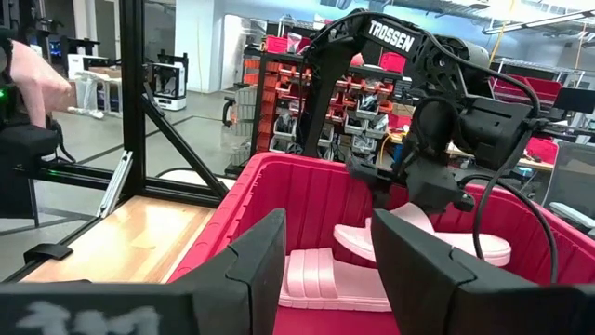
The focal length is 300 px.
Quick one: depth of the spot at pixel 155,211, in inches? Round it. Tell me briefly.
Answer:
Close to 25 inches.
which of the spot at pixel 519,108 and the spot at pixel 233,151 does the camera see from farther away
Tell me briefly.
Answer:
I'd go with the spot at pixel 233,151.
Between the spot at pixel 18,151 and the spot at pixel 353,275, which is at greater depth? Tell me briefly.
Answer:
I think the spot at pixel 18,151.
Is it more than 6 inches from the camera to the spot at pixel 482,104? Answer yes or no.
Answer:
yes
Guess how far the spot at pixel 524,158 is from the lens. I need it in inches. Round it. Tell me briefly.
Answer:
The camera is 89 inches from the spot at pixel 524,158.
